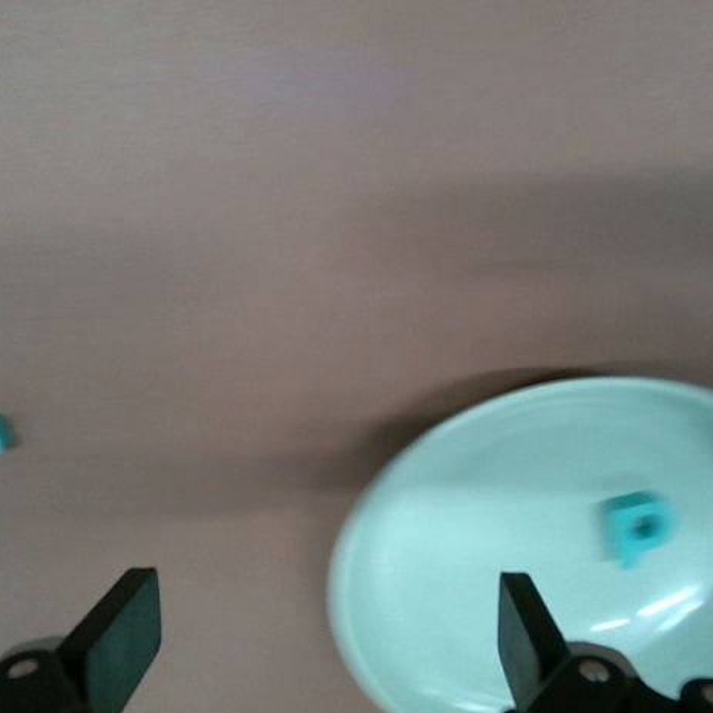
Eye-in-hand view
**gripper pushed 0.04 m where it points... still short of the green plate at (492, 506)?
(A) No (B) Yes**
B

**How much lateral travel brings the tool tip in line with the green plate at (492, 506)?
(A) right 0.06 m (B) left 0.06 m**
A

